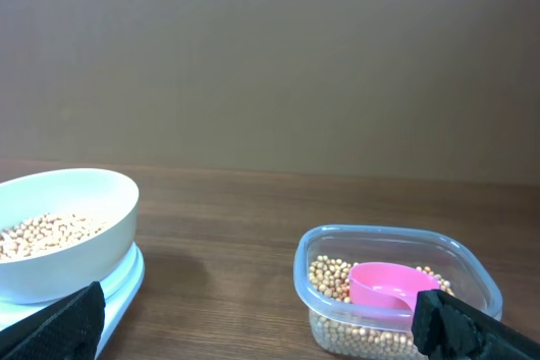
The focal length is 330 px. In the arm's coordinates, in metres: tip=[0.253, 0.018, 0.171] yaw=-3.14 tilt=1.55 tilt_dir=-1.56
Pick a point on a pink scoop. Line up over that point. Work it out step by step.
Pink scoop: at (386, 284)
Spot straight below the gripper: below the picture
Error right in the picture ≈ 0.115 m
Error up in the picture ≈ 0.172 m
Picture right, in the arm's axes = (cos(yaw), sin(yaw)) = (cos(-3.14), sin(-3.14)) = (-1.000, -0.002)
Picture up, in the arm's axes = (-sin(yaw), cos(yaw)) = (0.002, -1.000)
Move = error right · picture right + error up · picture up = 0.115 · (-1.000, -0.002) + 0.172 · (0.002, -1.000) = (-0.115, -0.172) m
Target = tip + move = (0.253, 0.018) + (-0.115, -0.172) = (0.138, -0.154) m
Length of the move = √((-0.115)² + (-0.172)²) = 0.207 m
Lined up already (within 0.02 m)? 0.207 ≥ 0.02, so no
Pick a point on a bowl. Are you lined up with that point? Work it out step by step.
Bowl: at (38, 278)
Spot straight below the gripper: below the picture
Error right in the picture ≈ -0.176 m
Error up in the picture ≈ 0.123 m
Picture right, in the arm's axes = (cos(yaw), sin(yaw)) = (cos(-3.14), sin(-3.14)) = (-1.000, -0.002)
Picture up, in the arm's axes = (-sin(yaw), cos(yaw)) = (0.002, -1.000)
Move = error right · picture right + error up · picture up = -0.176 · (-1.000, -0.002) + 0.123 · (0.002, -1.000) = (0.176, -0.123) m
Target = tip + move = (0.253, 0.018) + (0.176, -0.123) = (0.429, -0.105) m
Length of the move = √(0.176² + (-0.123)²) = 0.215 m
Lined up (within 0.02 m)? 0.215 ≥ 0.02, so no
